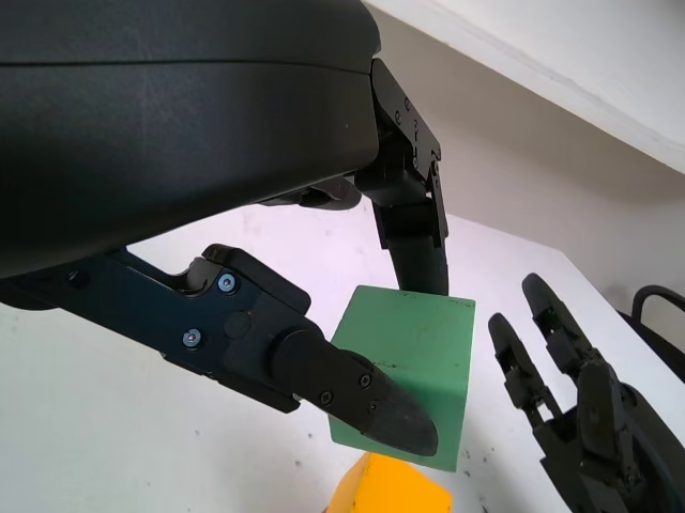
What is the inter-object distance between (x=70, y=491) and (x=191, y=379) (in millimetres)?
89

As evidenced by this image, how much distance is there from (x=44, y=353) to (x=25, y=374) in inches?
0.66

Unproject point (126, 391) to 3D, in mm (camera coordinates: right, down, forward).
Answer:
(-137, 89, 266)

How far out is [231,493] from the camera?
251 mm

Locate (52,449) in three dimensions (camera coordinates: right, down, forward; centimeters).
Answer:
(-15.7, 10.7, 22.6)

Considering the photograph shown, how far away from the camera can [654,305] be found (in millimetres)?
1000

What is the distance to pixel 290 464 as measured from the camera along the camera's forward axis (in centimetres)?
28.1

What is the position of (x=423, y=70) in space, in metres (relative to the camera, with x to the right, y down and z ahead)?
(0.090, -0.202, 0.461)

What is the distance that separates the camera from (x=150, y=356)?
0.290m

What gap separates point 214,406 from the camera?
28.3 cm

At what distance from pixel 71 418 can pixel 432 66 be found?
1.483ft

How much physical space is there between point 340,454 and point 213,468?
0.092 m

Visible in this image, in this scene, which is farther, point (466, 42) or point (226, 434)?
point (466, 42)

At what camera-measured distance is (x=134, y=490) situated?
9.02 inches

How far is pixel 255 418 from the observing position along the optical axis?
291 mm

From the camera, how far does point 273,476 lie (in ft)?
0.884

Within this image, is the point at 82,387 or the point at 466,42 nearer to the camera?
the point at 82,387

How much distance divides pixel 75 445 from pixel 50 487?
0.92 inches

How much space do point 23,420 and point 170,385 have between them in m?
0.080

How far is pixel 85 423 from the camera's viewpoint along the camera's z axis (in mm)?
242
